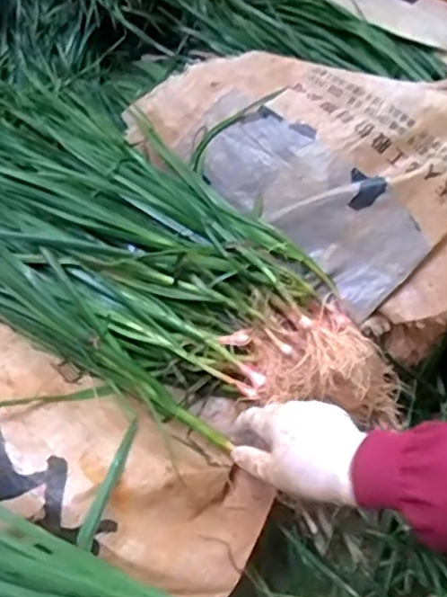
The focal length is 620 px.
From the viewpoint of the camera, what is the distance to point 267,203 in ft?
2.325

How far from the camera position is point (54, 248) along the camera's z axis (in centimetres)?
63.1

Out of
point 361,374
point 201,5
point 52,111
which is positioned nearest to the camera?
point 361,374

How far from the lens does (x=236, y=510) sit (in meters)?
0.572

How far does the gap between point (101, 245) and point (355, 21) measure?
0.560 meters

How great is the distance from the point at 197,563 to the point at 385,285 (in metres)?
0.346

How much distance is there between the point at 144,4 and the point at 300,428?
62.1 cm

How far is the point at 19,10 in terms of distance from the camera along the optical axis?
84.6 centimetres

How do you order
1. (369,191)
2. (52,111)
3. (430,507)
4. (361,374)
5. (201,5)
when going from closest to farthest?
1. (430,507)
2. (361,374)
3. (369,191)
4. (52,111)
5. (201,5)

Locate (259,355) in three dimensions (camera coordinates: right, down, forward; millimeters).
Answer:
(37, 57, 622)

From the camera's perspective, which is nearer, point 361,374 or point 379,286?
point 361,374

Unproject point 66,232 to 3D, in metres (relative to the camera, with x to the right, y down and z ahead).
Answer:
(-0.163, -0.069, 0.651)

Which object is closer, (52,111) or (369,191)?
(369,191)

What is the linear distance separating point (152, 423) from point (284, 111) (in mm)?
373

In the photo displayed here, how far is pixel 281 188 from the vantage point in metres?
0.704

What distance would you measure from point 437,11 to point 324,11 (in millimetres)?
181

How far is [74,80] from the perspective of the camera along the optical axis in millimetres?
818

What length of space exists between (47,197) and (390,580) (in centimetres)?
55.4

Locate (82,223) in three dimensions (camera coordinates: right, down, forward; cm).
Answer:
(-14.7, -7.8, 65.0)

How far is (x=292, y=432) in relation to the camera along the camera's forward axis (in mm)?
506

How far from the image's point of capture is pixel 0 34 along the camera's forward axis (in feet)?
2.698

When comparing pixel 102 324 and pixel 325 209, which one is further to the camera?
pixel 325 209

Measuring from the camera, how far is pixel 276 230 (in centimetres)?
68.6
